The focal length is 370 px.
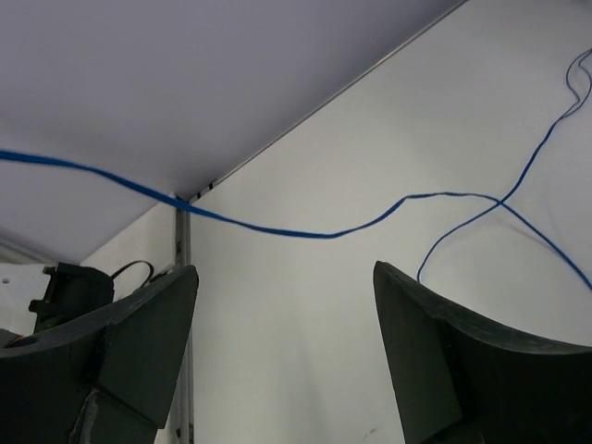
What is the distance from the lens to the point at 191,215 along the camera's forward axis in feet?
2.048

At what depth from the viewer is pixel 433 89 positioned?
0.443m

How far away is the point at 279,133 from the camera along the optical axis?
64.5 cm

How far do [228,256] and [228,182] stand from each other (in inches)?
6.23

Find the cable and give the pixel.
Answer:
(278, 231)

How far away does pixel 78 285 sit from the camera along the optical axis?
410 mm

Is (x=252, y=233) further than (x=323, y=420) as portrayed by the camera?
Yes

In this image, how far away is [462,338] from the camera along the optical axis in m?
0.074

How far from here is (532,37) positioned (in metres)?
0.396

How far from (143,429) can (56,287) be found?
37.5 centimetres

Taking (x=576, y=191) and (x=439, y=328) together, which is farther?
(x=576, y=191)

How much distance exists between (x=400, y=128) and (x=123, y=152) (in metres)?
0.454

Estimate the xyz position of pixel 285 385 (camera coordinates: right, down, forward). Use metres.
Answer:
(-0.012, 0.152, 0.345)

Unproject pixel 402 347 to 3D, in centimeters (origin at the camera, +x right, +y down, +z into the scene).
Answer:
(3.2, 3.7, 11.1)

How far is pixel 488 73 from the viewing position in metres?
0.405

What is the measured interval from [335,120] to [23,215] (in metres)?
0.589

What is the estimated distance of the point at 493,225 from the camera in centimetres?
31.0

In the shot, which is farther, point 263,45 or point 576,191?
point 263,45
